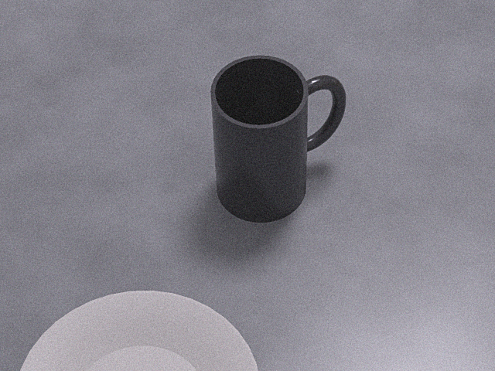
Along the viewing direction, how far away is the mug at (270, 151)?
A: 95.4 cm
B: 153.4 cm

A

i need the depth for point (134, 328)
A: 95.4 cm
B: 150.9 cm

A

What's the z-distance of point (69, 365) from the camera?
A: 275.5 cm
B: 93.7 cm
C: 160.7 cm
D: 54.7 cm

B

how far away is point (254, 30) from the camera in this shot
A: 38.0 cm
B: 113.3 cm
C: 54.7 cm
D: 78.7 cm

B

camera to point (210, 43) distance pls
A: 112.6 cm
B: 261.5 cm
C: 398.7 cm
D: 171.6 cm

A

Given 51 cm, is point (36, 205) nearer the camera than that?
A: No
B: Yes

A

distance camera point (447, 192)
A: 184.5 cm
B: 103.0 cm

B

